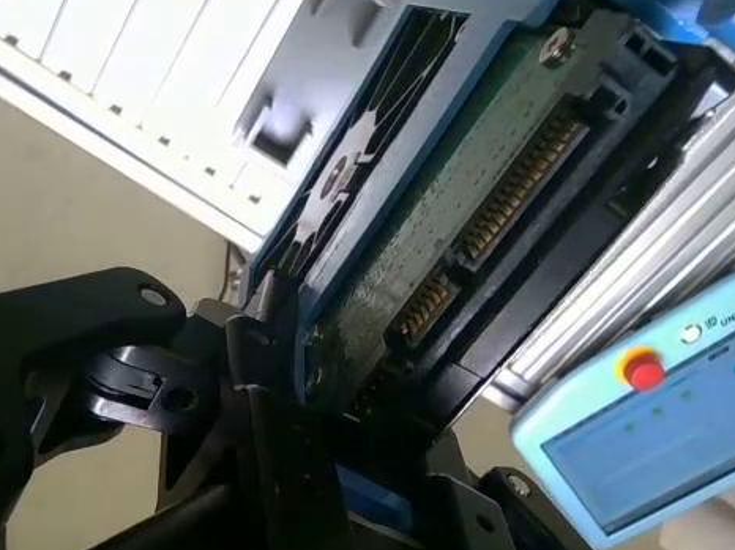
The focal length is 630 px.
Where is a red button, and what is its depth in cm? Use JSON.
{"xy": [644, 371], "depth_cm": 50.9}
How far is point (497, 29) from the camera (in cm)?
10.7
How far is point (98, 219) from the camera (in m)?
1.32
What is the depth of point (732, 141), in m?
0.47
